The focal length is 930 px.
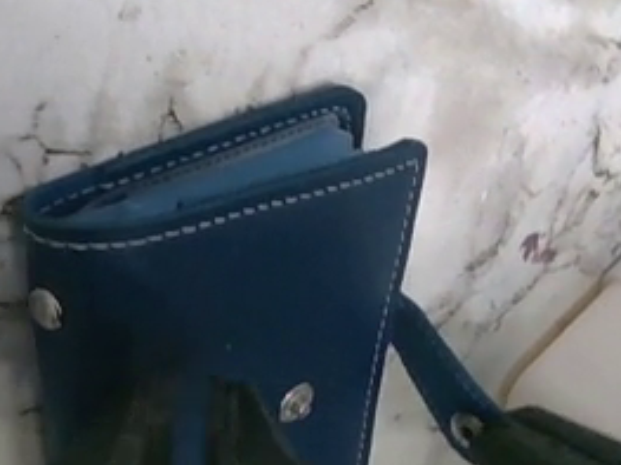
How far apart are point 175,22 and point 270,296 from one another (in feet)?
0.16

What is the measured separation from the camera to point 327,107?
176 millimetres

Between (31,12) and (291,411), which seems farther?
(291,411)

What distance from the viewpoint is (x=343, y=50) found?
0.581ft

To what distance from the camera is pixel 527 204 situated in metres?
0.26

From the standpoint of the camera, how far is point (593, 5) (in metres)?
0.24

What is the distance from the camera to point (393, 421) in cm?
26.0

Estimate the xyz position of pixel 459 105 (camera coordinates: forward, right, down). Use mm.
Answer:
(214, 33, -28)

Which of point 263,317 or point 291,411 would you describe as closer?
point 263,317

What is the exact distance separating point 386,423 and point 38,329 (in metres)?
0.14

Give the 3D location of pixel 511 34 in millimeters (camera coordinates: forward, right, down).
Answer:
(217, 45, -45)

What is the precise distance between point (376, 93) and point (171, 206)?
63 mm

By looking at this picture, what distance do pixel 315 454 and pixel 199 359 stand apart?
0.173 ft

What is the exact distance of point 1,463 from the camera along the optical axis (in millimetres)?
157

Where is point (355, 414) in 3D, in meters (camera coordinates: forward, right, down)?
(0.200, 0.009, 0.039)

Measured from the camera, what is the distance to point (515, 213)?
0.841 ft

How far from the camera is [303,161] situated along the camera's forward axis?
0.17m

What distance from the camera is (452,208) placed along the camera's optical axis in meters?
0.23

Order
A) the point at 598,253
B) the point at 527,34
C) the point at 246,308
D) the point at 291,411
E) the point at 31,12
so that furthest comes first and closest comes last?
the point at 598,253
the point at 527,34
the point at 291,411
the point at 246,308
the point at 31,12

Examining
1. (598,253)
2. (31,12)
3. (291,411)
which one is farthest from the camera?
(598,253)

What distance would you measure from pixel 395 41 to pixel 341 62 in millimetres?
15

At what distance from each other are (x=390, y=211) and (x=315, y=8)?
39 mm
